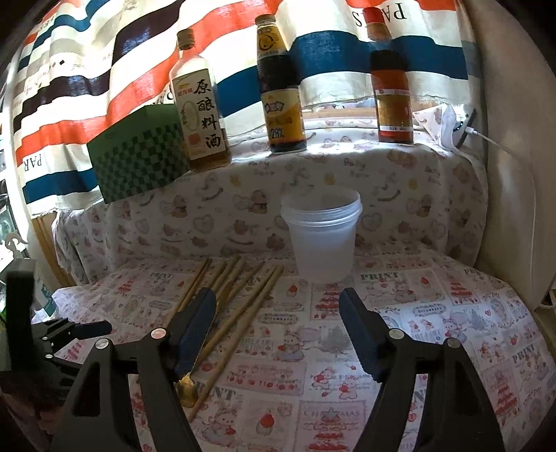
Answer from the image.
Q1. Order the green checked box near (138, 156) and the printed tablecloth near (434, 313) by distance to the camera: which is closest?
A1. The printed tablecloth

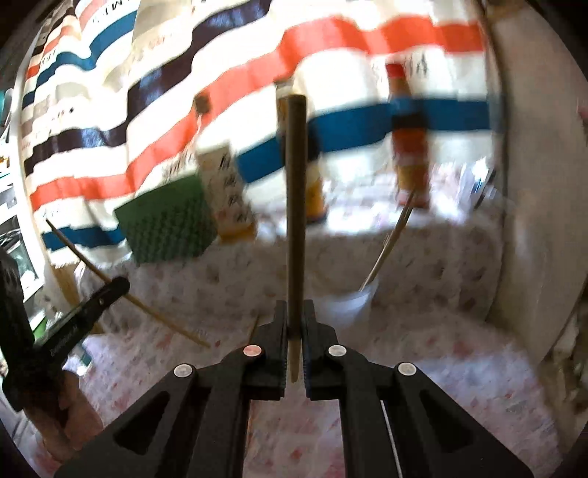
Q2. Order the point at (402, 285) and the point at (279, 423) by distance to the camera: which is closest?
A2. The point at (279, 423)

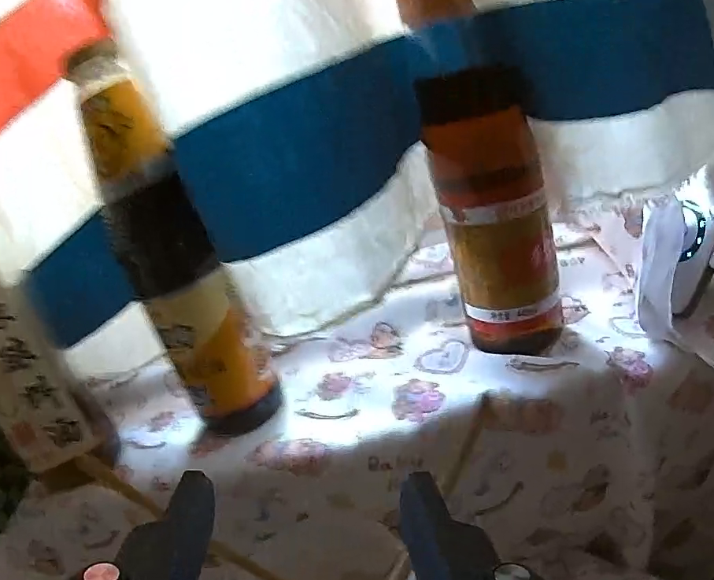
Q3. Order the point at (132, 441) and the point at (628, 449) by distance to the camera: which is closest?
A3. The point at (628, 449)

